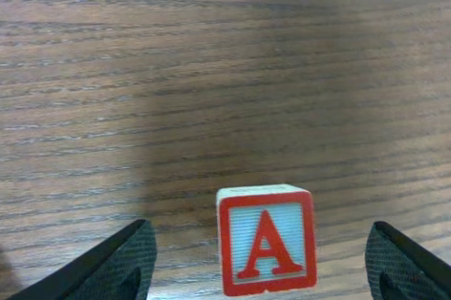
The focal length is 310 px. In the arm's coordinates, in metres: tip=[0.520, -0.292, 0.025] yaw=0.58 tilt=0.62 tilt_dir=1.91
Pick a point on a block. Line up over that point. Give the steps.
Block: at (266, 212)
Spot straight below the gripper: (255, 238)
Error right in the image: about 0.003 m
Error up in the image: about 0.008 m
Image right, in the arm's axes = (cos(yaw), sin(yaw)) = (cos(0.58), sin(0.58)) = (0.836, 0.548)
Image up, in the arm's axes = (-sin(yaw), cos(yaw)) = (-0.548, 0.836)
Move = error right * image right + error up * image up = 0.003 * (0.836, 0.548) + 0.008 * (-0.548, 0.836) = (-0.002, 0.008) m
Goal = tip + move = (0.520, -0.292) + (-0.002, 0.008) = (0.518, -0.284) m
Distance to move = sqrt((-0.002)^2 + 0.008^2) = 0.008 m
Lined up already (within 0.02 m)? 0.008 < 0.02, so yes
